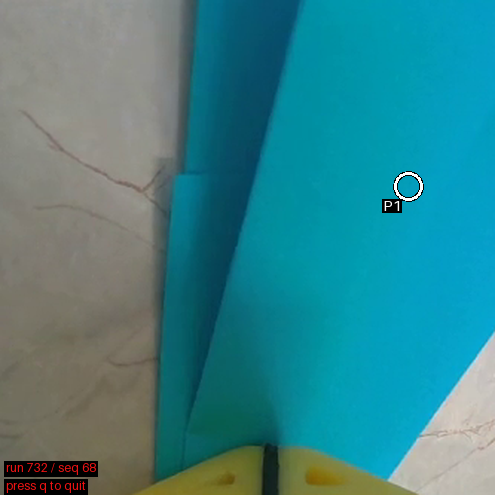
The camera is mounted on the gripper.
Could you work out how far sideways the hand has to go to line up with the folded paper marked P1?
19 mm to the right.
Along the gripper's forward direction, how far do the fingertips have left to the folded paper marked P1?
9 mm.
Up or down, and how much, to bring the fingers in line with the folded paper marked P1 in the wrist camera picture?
46 mm up.
